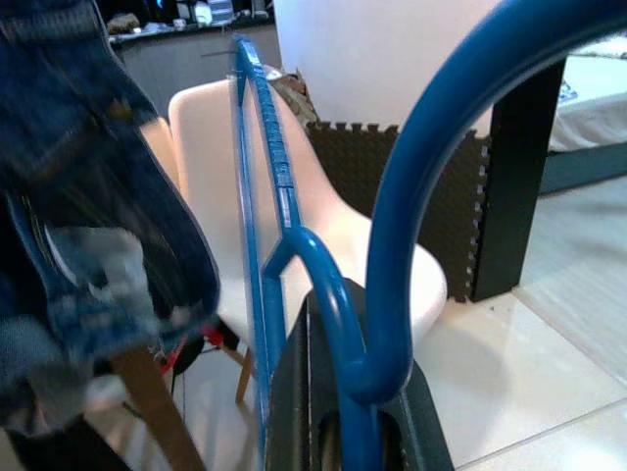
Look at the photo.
Q1. depth of the point at (553,441)
a: 821.6 cm
b: 186.4 cm
c: 88.8 cm
d: 391.3 cm
A1. c: 88.8 cm

Q2. Checking: how far is the point at (434,275) from my camera right now?
a: 300.0 cm
b: 82.9 cm
c: 157.7 cm
d: 570.8 cm
A2. b: 82.9 cm

Q3. distance camera the point at (367,264)
a: 13.7 cm
b: 6.3 cm
A3. b: 6.3 cm

